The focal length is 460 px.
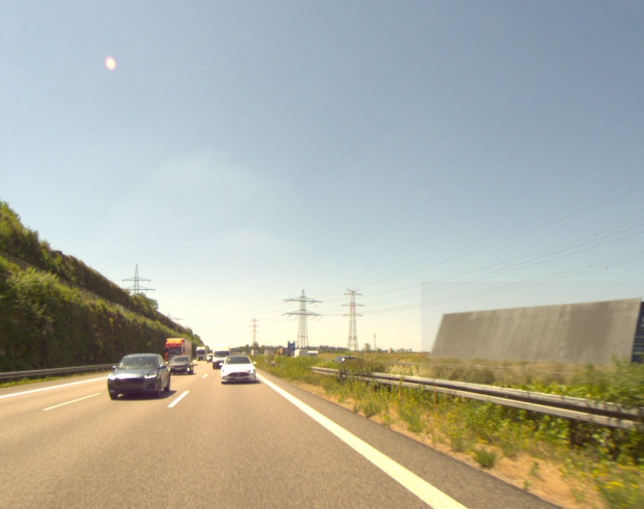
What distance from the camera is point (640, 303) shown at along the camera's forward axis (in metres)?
21.9

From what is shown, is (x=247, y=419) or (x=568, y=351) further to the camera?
(x=568, y=351)

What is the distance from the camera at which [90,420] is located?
33.8 ft

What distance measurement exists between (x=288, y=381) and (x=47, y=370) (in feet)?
72.4

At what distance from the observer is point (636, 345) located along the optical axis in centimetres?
2163

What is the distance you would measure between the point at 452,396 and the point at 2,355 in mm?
30160

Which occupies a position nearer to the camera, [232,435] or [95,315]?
[232,435]

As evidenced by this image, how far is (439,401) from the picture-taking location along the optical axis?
11078mm

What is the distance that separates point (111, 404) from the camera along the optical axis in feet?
44.8

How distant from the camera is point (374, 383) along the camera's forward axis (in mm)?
14873

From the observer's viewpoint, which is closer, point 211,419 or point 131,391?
point 211,419

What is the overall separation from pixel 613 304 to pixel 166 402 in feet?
65.0

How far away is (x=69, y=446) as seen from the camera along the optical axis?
7.18m

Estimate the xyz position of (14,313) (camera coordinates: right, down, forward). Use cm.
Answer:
(-2302, 391, 3022)

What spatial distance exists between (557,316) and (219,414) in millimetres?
20829

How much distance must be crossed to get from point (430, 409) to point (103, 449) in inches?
297

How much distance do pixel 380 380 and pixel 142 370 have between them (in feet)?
27.8

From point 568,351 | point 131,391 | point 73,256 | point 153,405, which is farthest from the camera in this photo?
point 73,256

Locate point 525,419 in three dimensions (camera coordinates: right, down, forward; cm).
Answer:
(350, 296, 856)

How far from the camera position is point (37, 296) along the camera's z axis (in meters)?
35.8

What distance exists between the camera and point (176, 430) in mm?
8974

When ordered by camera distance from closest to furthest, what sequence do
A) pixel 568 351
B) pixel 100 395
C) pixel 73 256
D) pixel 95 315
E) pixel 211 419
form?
pixel 211 419, pixel 100 395, pixel 568 351, pixel 95 315, pixel 73 256

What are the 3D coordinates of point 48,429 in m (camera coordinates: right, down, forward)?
(-6.26, 3.85, 8.85)
